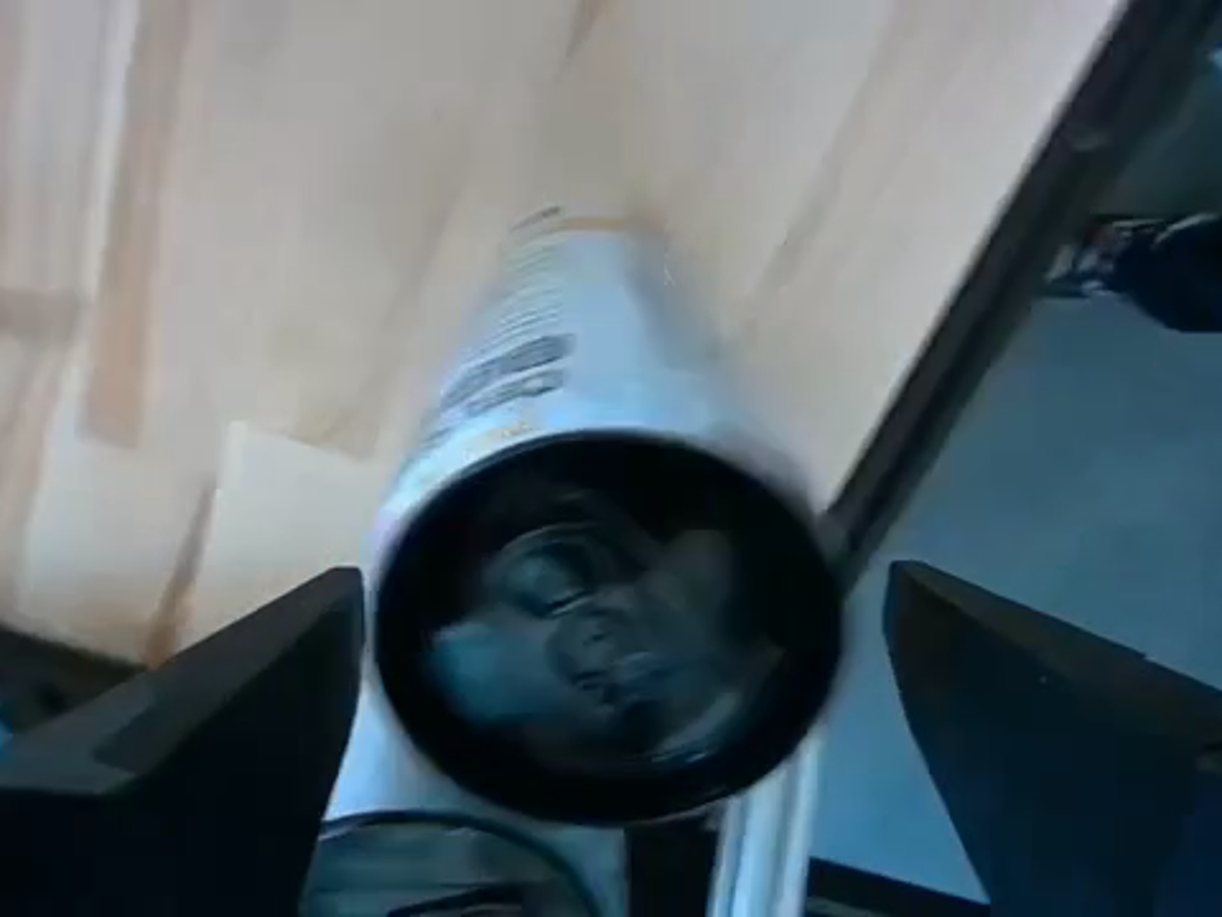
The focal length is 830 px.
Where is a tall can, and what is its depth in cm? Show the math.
Pixel: (607, 599)
Endpoints: (507, 806), (714, 372)
Span in the image = √((714 - 507)² + (806 - 372)²) = 481 px
Actual span ≈ 6.3 cm
Depth = focal length · actual span / span in the image = 830 · 6.3 / 481 = 10.9 cm
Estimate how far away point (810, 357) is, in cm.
25.5
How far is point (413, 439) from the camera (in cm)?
26.0
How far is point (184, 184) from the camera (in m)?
0.229
